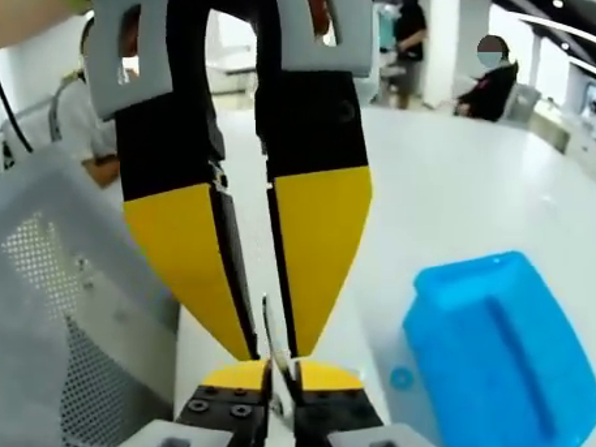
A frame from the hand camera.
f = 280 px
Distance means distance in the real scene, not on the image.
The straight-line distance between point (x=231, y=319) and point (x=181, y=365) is one hundred forty-three millimetres.
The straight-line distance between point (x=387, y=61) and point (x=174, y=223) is two thousand two hundred sixty-eight millimetres.
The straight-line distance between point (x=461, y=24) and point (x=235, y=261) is three thousand eight hundred eighty-nine millimetres.
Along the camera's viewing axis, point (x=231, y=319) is fifty-nine millimetres out.
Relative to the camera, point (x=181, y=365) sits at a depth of one hundred sixty-one millimetres.
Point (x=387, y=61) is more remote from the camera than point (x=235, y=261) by one thousand seven hundred thirty-five millimetres.
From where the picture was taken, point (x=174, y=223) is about fifty-four millimetres away.
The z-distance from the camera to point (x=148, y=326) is one hundred seventy-seven millimetres.
